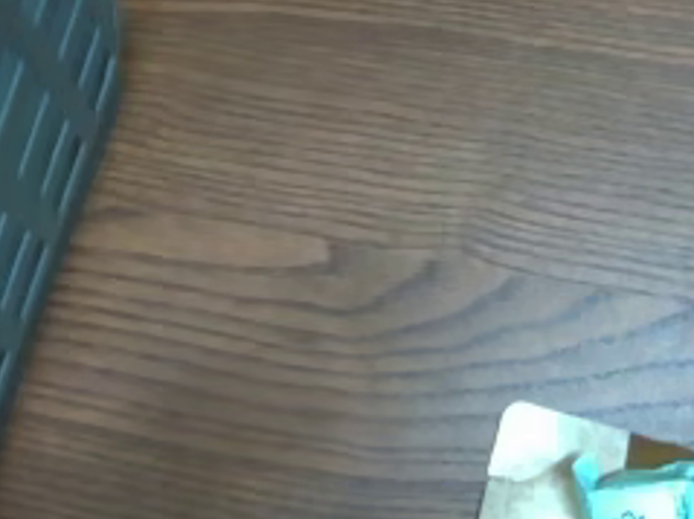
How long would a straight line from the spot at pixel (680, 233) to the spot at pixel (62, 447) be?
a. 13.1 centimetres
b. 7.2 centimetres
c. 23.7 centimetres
c

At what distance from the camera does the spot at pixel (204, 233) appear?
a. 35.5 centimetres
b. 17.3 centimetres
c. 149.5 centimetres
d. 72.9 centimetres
a

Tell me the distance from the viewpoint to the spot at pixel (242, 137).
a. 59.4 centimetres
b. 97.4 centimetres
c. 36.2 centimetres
c

